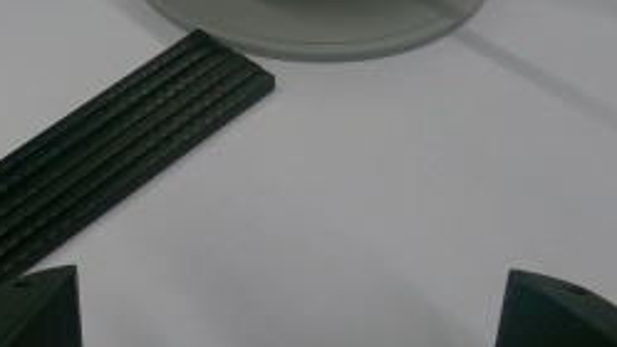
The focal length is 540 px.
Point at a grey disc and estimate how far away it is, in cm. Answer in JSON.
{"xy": [367, 13], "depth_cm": 20.8}
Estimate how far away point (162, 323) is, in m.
0.143
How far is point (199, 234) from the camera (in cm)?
15.8
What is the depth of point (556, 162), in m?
0.173
